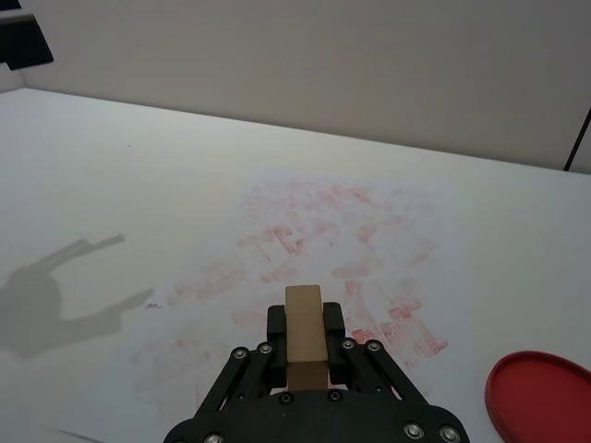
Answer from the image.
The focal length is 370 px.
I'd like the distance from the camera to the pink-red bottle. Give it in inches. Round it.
This photo doesn't show any pink-red bottle.
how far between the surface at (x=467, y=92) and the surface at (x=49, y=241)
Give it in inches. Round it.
17 inches.
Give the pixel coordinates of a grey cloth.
I can't find the grey cloth in this picture.
